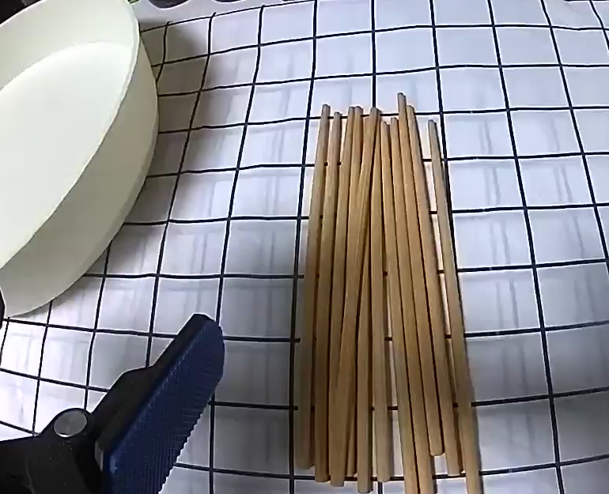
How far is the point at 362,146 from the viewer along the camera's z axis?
0.316 m

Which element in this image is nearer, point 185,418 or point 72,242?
point 185,418

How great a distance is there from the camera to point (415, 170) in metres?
0.299

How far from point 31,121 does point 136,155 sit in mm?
159

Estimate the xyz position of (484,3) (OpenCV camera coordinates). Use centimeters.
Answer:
(13.5, -19.2, 33.0)

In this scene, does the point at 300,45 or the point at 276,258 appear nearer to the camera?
the point at 276,258

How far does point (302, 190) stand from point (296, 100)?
3.04 inches

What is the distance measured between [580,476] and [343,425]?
0.422 feet

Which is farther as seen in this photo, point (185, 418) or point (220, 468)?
point (220, 468)

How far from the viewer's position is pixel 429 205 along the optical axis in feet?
0.954

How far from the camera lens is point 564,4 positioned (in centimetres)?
31.9

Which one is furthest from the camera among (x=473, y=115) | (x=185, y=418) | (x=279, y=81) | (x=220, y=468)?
(x=279, y=81)

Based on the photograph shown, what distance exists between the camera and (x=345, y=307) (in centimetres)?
27.2

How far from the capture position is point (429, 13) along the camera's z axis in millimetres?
337

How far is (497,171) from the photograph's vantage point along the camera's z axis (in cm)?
29.0

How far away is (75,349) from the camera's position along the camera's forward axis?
0.996 ft

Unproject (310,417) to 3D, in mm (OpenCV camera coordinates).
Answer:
(0, 92, 253)

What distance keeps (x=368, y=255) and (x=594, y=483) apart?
0.183 m

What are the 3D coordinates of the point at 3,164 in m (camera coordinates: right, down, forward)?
(-0.270, -0.062, 0.366)

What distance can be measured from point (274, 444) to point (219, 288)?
100mm

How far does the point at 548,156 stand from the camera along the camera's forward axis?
0.285 m

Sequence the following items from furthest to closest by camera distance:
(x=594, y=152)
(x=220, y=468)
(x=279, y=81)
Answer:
(x=279, y=81), (x=594, y=152), (x=220, y=468)

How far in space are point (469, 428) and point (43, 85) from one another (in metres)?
0.442
